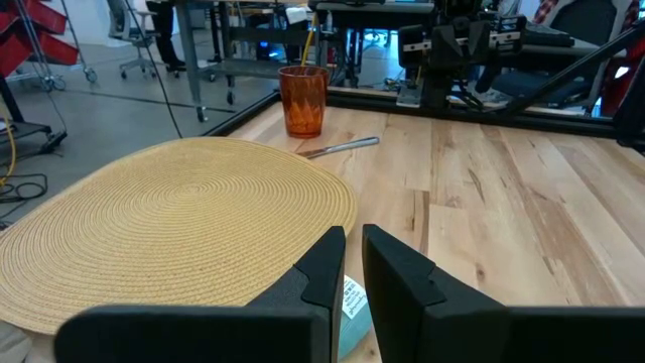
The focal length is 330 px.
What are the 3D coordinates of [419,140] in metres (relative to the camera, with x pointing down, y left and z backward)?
(-0.078, -0.167, -0.577)

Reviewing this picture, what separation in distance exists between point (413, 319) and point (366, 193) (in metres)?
0.36

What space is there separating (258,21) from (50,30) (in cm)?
206.8

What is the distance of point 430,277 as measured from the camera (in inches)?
2.71

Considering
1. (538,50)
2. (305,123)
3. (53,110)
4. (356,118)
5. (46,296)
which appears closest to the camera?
(46,296)

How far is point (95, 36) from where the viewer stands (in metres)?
4.40

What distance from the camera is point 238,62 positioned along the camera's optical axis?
124.12 inches

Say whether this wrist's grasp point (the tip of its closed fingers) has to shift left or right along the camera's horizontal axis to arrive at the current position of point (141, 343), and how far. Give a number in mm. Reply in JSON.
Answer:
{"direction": "left", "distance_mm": 30}

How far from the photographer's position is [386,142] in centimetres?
56.5

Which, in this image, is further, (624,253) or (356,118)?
(356,118)

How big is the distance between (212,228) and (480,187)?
13.92 inches

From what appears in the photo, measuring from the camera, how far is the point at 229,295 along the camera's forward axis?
0.28 m

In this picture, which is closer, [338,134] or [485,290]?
[485,290]

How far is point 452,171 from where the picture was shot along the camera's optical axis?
0.48m

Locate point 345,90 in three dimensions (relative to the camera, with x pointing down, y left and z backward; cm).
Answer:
(-23.2, -4.9, -80.4)

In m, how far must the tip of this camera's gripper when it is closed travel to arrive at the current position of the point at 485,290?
0.24

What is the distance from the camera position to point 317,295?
6.1 cm

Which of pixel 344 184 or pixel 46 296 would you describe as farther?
pixel 344 184

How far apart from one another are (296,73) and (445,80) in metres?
0.31

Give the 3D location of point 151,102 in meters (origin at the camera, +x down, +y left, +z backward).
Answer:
(-0.865, 1.822, -3.407)

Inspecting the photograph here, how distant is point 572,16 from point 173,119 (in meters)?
3.12

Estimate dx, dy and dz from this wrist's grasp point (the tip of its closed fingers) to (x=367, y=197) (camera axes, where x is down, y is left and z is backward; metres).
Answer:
(-0.003, -0.044, -0.308)

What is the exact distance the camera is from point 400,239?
0.35 metres

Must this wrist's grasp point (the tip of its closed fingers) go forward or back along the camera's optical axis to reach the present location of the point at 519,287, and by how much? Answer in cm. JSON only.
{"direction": "forward", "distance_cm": 18.8}

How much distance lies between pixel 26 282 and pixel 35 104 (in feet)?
13.36

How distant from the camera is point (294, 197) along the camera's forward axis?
0.41 meters

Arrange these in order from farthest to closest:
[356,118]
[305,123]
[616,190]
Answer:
[356,118] → [305,123] → [616,190]
